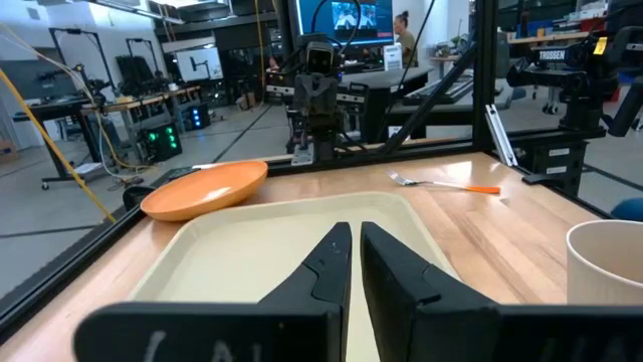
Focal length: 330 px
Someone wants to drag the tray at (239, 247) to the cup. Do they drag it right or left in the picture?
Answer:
Right.
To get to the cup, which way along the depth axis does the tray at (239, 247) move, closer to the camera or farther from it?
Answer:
Closer.
